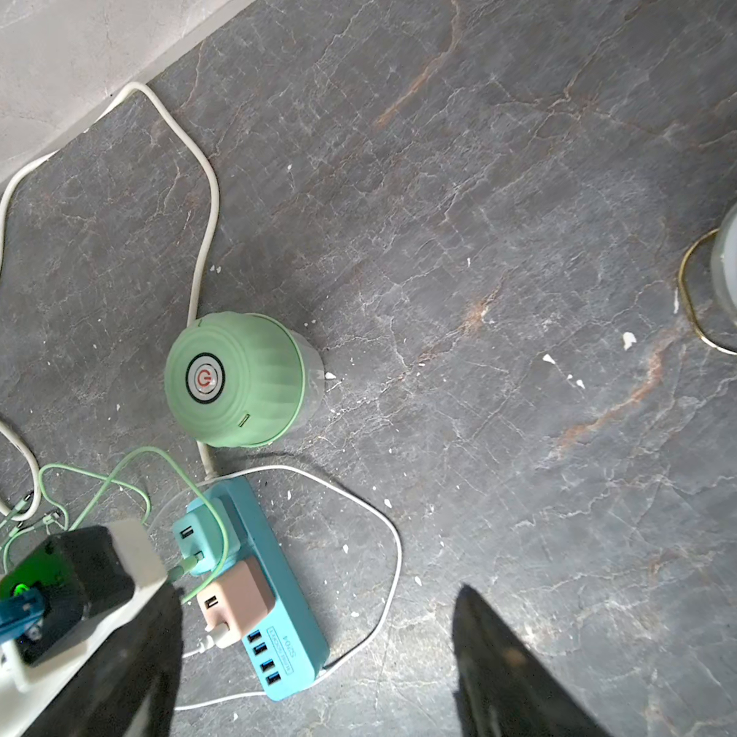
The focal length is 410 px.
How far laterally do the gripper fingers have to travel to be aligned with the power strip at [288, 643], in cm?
left 2.7 centimeters
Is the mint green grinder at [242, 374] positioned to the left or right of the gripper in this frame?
left
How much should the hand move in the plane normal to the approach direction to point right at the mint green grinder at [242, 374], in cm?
left 4.8 centimeters, then down 2.3 centimeters
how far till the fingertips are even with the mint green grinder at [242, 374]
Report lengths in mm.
152 millimeters
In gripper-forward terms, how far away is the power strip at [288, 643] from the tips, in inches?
5.1 inches
